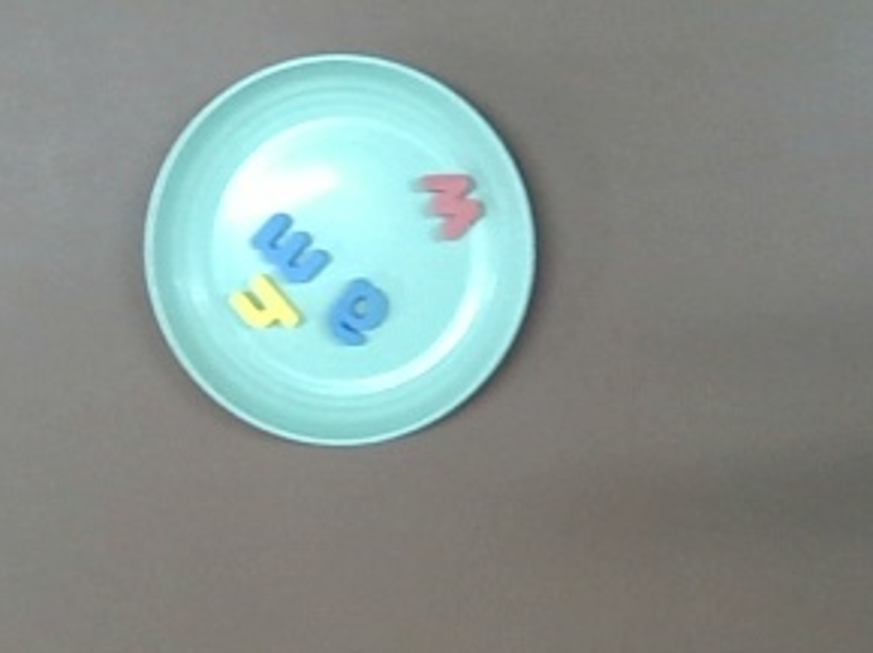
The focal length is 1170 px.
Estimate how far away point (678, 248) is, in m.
0.611
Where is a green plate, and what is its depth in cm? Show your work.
Location: (341, 218)
Edge pixels: (146, 249), (534, 249)
Span in the image = 534 − 146 = 388 px
Real span ≈ 20.1 cm
Depth = focal length × real span ÷ span in the image = 1170 × 20.1 ÷ 388 = 60.6 cm
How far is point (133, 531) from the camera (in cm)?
65.6
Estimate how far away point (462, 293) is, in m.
0.613
